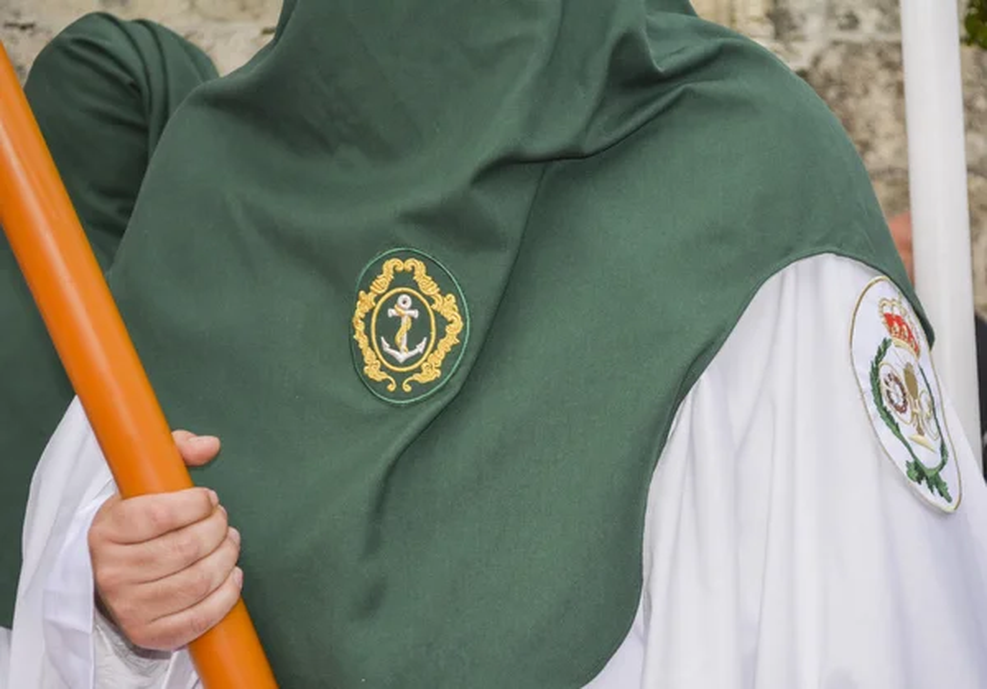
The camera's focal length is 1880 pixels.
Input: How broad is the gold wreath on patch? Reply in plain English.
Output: The width across the gold wreath on patch works out to 2.4 inches.
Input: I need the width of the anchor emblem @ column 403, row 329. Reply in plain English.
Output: Edge to edge, the anchor emblem @ column 403, row 329 spans 1.0 inches.
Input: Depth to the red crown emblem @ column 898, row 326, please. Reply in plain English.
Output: In this image, the depth of the red crown emblem @ column 898, row 326 is roughly 40.2 inches.
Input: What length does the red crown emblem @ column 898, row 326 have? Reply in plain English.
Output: At its longest, the red crown emblem @ column 898, row 326 measures roughly 1.4 inches.
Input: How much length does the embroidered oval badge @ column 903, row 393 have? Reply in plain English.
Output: Tip to tip, the embroidered oval badge @ column 903, row 393 measures about 4.9 inches.
